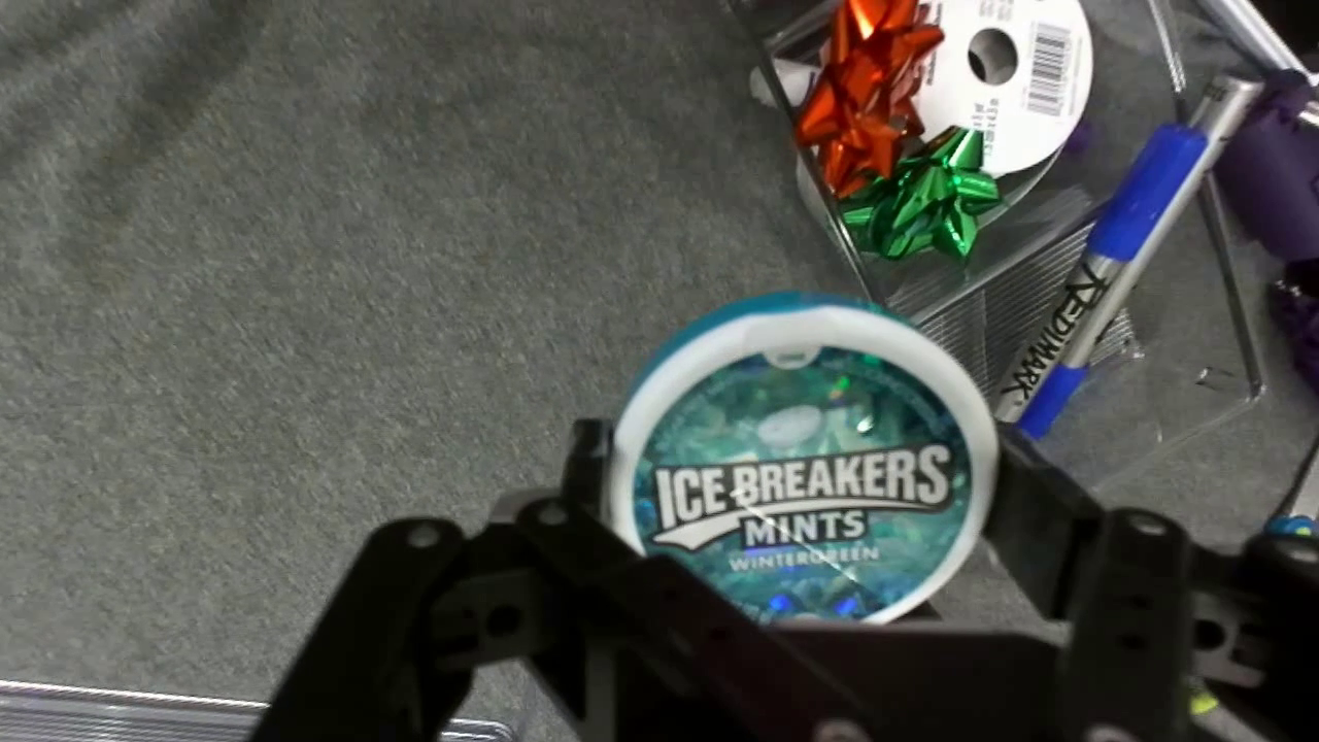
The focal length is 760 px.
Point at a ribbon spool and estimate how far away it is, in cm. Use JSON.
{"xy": [1041, 93], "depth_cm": 27.6}
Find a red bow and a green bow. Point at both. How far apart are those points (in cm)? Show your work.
Red bow: pixel (865, 98), depth ≈ 24.0 cm
Green bow: pixel (933, 196), depth ≈ 26.3 cm
Gap in the image plane ≈ 3.9 cm
Depth gap = 26.3 - 24.0 = 2.3 cm
Distance = √(gap in the image plane² + depth gap²) = √(3.9² + 2.3²) = 4.5 cm
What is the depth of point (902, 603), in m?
0.160
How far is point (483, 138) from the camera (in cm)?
28.1
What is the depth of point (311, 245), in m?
0.282
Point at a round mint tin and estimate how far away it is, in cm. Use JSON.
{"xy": [804, 411], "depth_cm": 14.7}
